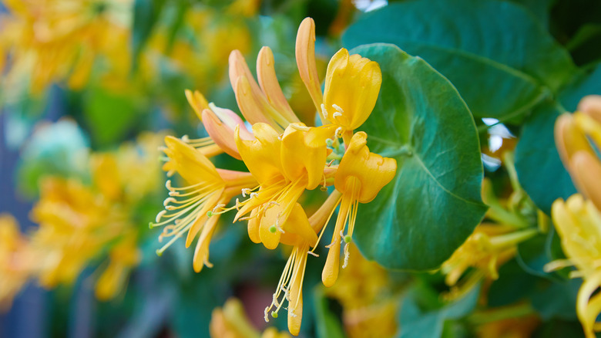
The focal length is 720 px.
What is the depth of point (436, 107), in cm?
12.9
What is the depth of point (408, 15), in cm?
15.7
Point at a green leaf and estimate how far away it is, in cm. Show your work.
Location: (421, 164)
Edge pixels: (415, 58), (423, 269)
Apparent size = √((423 - 415)² + (269 - 58)²) = 211 px
Actual size ≈ 3.9 cm
Distance = focal length × actual size / apparent size = 720 × 3.9 / 211 = 13.3 cm
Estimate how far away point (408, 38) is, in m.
0.156
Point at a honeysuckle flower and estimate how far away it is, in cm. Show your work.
Location: (283, 163)
Edge pixels: (197, 270), (345, 50)
Apparent size = √((345 - 197)² + (270 - 50)²) = 265 px
Actual size ≈ 4.5 cm
Distance = focal length × actual size / apparent size = 720 × 4.5 / 265 = 12.2 cm
